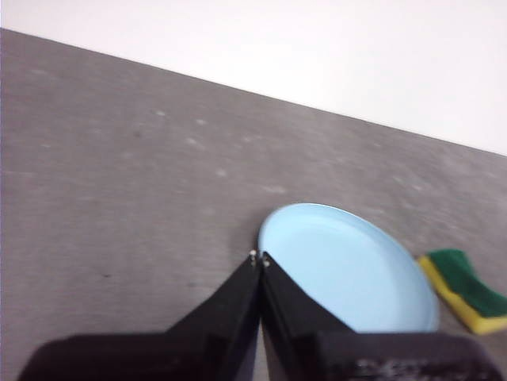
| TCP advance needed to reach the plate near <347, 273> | 9.7in. |
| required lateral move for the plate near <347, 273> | Right. |
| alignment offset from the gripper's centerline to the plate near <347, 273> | Right: 3.9in, down: 6.3in. |
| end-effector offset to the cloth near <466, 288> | Right: 9.7in, down: 7.4in, forward: 10.1in. |
